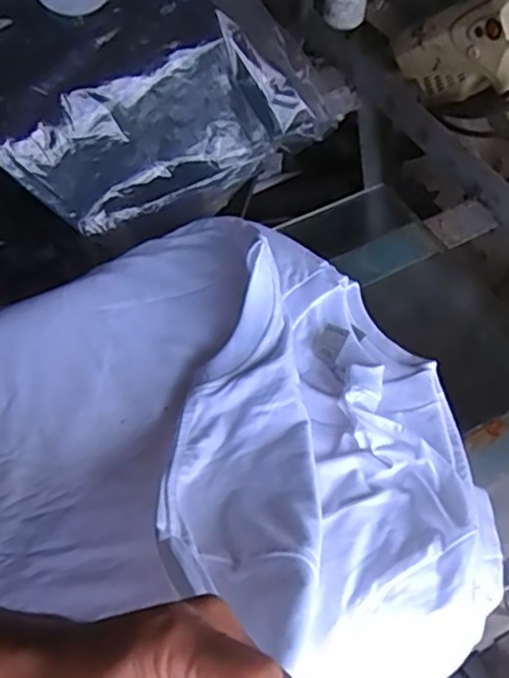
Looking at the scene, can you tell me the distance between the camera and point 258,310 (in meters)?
0.62

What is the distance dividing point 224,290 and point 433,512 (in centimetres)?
30.1

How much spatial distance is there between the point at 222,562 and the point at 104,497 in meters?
0.15

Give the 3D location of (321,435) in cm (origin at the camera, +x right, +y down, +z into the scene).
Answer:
(5.9, 8.6, 58.0)

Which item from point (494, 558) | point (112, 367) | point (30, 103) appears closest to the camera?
point (494, 558)

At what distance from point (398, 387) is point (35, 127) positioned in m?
0.46

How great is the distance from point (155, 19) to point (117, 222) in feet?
0.75

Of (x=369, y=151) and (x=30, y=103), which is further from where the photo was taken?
(x=369, y=151)

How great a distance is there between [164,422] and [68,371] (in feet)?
0.36

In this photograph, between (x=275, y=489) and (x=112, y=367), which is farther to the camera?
(x=112, y=367)

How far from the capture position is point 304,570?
41.4 cm

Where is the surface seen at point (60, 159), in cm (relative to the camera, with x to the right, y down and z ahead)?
(-21.2, -19.6, 71.9)

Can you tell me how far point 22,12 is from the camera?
75.6 centimetres

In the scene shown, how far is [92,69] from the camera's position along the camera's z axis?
0.73m

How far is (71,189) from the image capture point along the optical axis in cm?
74.2

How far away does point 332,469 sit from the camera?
1.814ft

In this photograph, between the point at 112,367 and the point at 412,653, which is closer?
the point at 412,653

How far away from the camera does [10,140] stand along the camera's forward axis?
0.69 m

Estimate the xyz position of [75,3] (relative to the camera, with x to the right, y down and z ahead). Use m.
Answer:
(-0.202, -0.378, 0.748)

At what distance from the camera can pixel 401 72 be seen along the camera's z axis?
37.63 inches

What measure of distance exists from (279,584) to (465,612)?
172 mm

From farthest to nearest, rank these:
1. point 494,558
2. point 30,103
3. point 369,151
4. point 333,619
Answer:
1. point 369,151
2. point 30,103
3. point 494,558
4. point 333,619

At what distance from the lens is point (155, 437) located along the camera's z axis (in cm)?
57.9
